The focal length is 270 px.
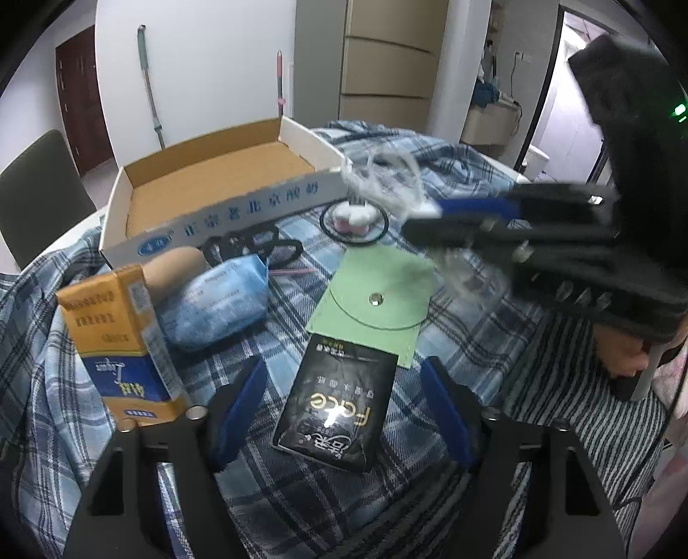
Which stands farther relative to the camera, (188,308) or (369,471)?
(188,308)

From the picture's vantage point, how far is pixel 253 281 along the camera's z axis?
14.2cm

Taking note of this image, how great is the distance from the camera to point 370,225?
236mm

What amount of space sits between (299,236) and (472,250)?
15.1 cm

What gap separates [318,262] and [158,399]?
148mm

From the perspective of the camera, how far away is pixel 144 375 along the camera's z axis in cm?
8.5

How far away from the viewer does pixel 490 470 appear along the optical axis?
46 mm

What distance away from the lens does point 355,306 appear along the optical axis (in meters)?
0.174

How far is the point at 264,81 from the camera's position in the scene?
3.122 ft

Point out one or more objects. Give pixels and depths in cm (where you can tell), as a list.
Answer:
- white charm (353, 217): 20.2 cm
- cable (383, 181)
- yellow carton (115, 340)
- blue soft pack (214, 301): 13.3 cm
- wooden handle (171, 267): 11.6 cm
- green pouch (379, 297): 17.9 cm

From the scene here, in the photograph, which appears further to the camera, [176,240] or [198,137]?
[198,137]

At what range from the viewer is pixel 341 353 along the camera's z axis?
0.430ft

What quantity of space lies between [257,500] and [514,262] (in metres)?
0.157

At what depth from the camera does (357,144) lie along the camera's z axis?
32.0 cm

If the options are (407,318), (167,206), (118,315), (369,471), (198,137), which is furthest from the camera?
(198,137)

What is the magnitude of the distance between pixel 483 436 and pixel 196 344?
14.3 cm

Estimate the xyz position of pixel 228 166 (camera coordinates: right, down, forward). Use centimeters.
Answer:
(-14.7, -15.9, 28.9)

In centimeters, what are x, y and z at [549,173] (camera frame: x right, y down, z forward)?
(247.1, -141.0, 222.2)
